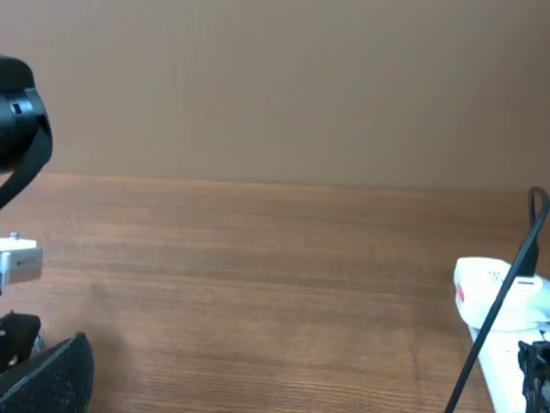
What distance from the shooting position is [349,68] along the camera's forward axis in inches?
22.53

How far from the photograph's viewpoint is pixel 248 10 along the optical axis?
55.8cm

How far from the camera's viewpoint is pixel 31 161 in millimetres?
265

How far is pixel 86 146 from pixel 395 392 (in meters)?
0.556

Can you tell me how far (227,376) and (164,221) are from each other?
0.261m

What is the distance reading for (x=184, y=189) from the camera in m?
0.638

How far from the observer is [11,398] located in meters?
0.073

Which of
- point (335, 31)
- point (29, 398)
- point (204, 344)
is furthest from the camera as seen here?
point (335, 31)

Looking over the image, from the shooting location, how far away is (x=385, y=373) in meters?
0.332

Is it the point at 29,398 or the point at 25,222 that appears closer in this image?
the point at 29,398

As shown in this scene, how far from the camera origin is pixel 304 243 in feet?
1.652

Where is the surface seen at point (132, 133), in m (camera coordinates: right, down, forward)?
(-0.202, -0.104, 0.657)

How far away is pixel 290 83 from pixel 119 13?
23.4cm

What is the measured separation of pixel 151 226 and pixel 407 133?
35.3cm

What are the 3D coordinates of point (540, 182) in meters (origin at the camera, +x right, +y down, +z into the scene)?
(0.376, -0.034, 0.604)

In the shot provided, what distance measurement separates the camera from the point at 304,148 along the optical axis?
63.1 centimetres

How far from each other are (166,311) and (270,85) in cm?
33.0

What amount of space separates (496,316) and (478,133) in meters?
0.337

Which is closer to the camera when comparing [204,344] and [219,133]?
[204,344]

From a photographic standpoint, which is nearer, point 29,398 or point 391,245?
point 29,398

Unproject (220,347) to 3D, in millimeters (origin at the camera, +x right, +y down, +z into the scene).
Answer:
(-42, 111, 363)

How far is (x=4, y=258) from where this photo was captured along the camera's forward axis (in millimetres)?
308

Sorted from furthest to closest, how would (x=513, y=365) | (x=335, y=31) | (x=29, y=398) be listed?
(x=335, y=31)
(x=513, y=365)
(x=29, y=398)
